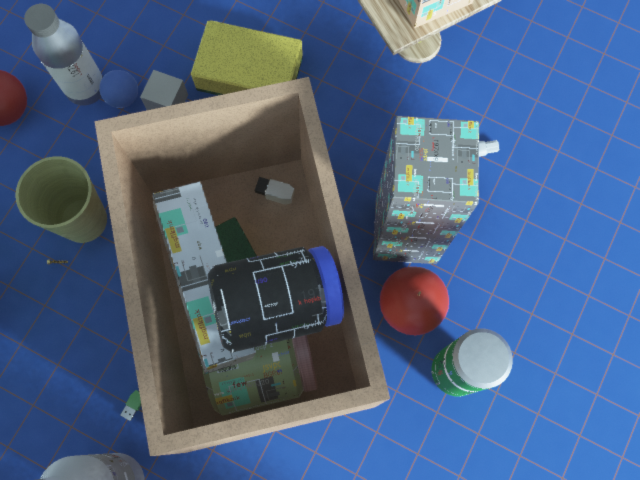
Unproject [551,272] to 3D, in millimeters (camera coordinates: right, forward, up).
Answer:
(255, 806, -36)

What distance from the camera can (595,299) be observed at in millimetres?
798

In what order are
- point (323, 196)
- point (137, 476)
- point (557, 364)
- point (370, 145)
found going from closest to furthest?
point (323, 196) → point (137, 476) → point (557, 364) → point (370, 145)

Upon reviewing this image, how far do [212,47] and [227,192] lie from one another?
166mm

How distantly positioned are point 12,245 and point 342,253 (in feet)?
1.313

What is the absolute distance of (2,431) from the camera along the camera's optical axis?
758 mm

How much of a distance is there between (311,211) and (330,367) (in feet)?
0.571

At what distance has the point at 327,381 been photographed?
2.528 feet

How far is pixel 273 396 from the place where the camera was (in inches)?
27.72

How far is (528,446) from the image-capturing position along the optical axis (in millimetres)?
757

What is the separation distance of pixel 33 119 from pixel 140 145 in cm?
22.2

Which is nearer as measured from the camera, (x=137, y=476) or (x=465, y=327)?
(x=137, y=476)

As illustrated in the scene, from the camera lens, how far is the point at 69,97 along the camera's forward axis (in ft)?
2.763

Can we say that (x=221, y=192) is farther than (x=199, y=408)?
Yes

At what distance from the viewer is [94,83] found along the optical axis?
82.9 cm

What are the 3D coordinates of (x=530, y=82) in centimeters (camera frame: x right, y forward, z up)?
(24.9, 86.7, 18.6)

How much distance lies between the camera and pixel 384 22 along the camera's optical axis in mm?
776
